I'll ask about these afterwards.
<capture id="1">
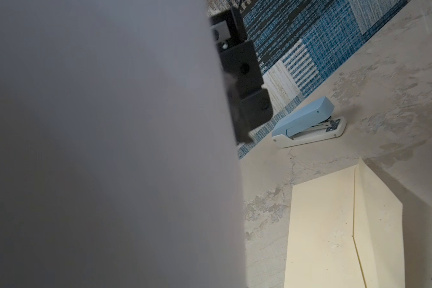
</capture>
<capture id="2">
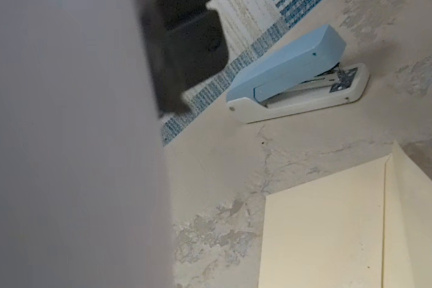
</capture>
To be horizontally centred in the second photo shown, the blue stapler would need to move left.
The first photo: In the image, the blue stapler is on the right.
